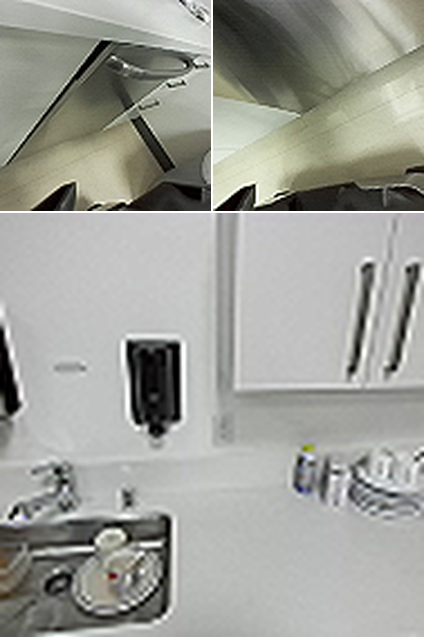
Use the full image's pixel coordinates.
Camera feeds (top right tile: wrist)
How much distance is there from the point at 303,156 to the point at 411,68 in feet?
1.980

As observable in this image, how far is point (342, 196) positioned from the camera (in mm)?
599

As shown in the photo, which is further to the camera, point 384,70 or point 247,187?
point 384,70

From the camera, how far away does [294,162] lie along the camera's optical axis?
101.9 cm

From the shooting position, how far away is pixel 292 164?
1.022m

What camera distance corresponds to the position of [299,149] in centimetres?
101.9

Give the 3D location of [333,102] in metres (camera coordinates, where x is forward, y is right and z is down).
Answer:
(0.971, 0.066, -0.016)

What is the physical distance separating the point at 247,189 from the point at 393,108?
0.755m

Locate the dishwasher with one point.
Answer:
(274, 50)

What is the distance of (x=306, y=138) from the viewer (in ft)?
3.317

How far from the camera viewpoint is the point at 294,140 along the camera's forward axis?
1047 millimetres

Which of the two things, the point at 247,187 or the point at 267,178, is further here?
the point at 267,178

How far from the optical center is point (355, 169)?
85.9cm

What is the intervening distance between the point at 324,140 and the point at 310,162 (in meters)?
0.129

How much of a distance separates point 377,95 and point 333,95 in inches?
7.17

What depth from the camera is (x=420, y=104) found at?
2.587ft

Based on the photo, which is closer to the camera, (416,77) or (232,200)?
(232,200)

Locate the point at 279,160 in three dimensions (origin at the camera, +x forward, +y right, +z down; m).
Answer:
(1.077, -0.212, 0.297)
